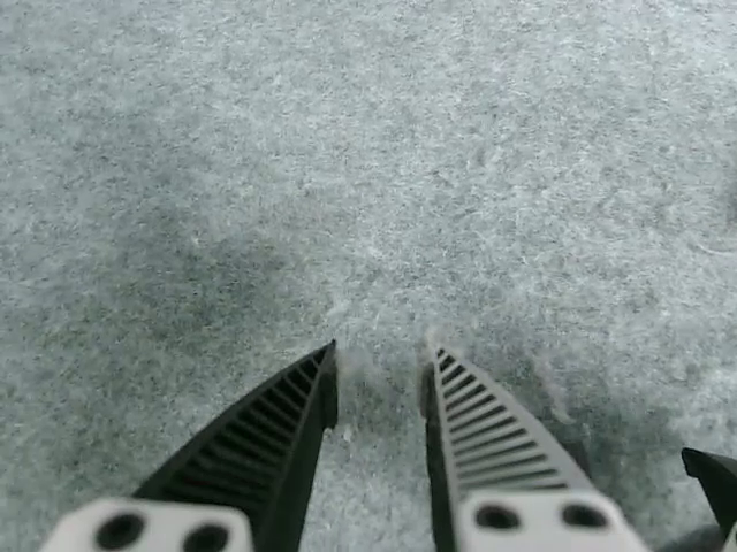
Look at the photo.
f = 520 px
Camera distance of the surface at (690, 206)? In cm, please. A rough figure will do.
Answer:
The surface at (690, 206) sits about 26 cm away.
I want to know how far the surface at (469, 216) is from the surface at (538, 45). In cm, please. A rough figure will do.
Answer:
I get 12 cm.
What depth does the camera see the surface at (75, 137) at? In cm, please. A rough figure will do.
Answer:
29 cm from the camera.
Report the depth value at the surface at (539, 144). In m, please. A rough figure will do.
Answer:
Around 0.28 m.
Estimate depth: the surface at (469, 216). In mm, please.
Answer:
260 mm from the camera.
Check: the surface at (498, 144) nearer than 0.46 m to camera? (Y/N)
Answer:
Y
